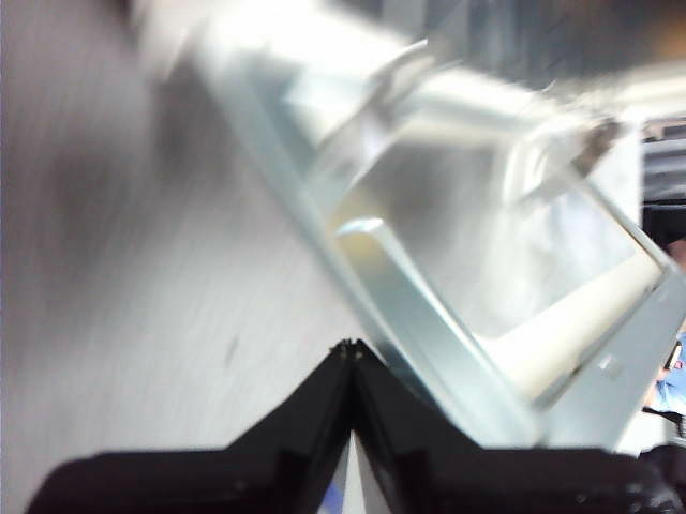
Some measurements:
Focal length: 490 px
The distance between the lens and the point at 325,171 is 19.8 cm.
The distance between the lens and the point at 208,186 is 20.8 cm.
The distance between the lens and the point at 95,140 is 17.3 cm.
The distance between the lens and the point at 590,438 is 19.3 cm.
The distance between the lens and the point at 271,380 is 23.7 cm.
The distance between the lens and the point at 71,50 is 16.5 cm.
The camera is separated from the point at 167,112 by 19.3 cm.
